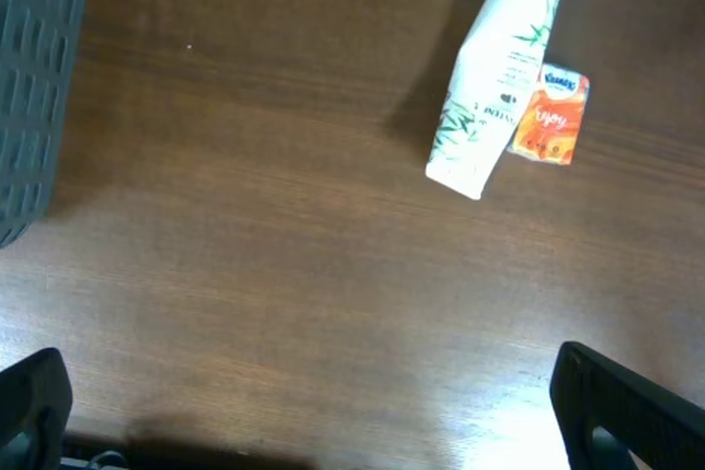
Operator: How wide is the orange box @ 546,137 where the fingers would close on it, in inches? Roughly is fine. Number only.
Robot: 2
Operator: How far into the scene is the orange box @ 546,137, counting from the camera, in inches? Roughly is fine. Number only.
Robot: 16
Operator: Can you estimate how long the orange box @ 546,137 is, in inches? Roughly is fine. Number only.
Robot: 3
Operator: Find the distance between the tube @ 505,42 and the camera. I need it in inches. Roughly is fine. Number only.
Robot: 15
